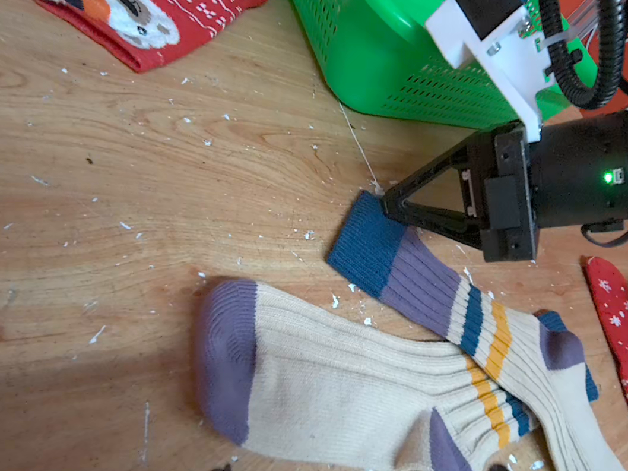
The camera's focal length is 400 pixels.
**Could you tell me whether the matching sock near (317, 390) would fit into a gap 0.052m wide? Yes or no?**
no

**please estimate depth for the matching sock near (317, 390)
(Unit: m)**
0.199

